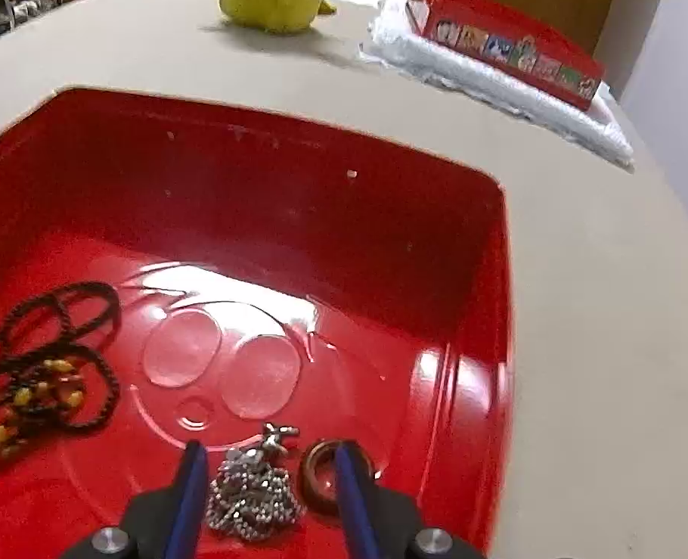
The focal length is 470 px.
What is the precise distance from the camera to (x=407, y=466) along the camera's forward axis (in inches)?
7.03

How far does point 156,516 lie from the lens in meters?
0.075

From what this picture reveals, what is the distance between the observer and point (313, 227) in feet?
0.814

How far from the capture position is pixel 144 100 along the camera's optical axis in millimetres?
224

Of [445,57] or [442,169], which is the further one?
[445,57]

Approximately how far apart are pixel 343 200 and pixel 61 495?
7.46 inches

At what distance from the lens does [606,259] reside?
325 millimetres

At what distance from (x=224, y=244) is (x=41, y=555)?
6.94 inches

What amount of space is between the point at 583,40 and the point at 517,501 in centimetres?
266.5

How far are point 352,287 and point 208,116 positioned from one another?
116mm

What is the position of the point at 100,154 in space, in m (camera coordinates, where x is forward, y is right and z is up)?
(0.246, -0.142, 0.080)

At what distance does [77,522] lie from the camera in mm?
134

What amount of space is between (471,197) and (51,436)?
0.705 feet

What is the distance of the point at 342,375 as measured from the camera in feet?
0.665

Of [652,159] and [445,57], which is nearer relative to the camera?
[445,57]

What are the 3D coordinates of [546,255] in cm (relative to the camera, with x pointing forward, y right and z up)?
(30.4, 14.3, 2.0)

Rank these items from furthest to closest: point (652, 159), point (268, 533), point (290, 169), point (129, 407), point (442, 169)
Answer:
1. point (652, 159)
2. point (290, 169)
3. point (442, 169)
4. point (129, 407)
5. point (268, 533)

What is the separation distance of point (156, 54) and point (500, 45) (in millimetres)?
394

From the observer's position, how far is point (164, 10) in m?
0.567

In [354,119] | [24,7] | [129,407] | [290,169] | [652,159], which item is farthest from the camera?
[24,7]

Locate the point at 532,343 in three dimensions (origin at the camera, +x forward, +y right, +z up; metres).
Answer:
(0.242, 0.106, -0.032)

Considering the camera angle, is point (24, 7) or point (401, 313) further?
point (24, 7)

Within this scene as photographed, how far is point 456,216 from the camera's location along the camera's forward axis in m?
0.223
